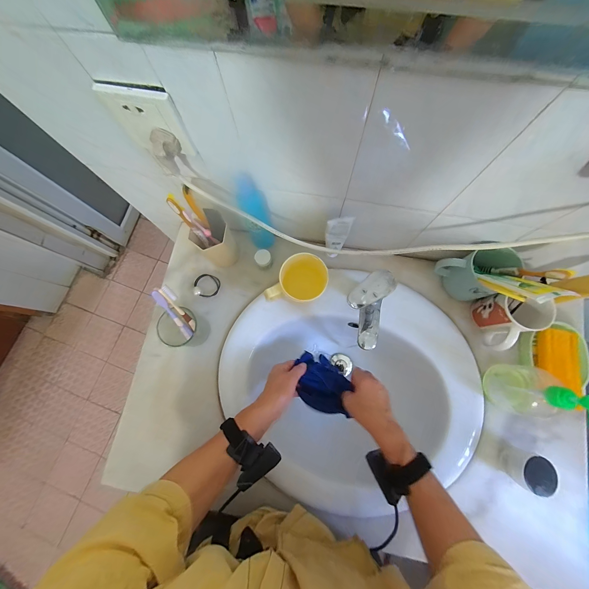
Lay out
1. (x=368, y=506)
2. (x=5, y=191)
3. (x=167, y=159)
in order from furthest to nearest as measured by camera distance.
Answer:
1. (x=5, y=191)
2. (x=368, y=506)
3. (x=167, y=159)

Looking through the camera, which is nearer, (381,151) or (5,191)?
(381,151)

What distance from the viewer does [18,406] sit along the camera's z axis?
49.38 inches

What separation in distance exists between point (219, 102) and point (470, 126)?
27.0 centimetres

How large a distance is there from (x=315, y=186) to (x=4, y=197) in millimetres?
1255

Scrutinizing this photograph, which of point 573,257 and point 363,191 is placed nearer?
point 363,191

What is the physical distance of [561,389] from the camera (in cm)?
38.0

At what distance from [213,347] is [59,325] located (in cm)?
136.0

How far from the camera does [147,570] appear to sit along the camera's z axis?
0.835 feet

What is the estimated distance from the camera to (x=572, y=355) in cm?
46.9

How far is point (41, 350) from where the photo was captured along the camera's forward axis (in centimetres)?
133.0

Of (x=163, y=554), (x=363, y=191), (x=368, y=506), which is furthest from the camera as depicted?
(x=368, y=506)

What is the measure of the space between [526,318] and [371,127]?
439 mm

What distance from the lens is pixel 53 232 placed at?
3.651 feet

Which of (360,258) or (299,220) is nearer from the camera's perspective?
(299,220)

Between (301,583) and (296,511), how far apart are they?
17.2 cm

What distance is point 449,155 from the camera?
0.995 ft

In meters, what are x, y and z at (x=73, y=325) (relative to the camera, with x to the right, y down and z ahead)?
(-1.181, 0.164, 1.361)

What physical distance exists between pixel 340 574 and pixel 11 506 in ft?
5.686

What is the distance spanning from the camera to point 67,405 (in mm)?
1275

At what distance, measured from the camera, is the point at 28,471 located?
3.927ft

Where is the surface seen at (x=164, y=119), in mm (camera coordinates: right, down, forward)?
(-157, -212, 308)

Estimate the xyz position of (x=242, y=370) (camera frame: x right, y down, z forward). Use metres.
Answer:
(-0.106, 0.158, 0.526)
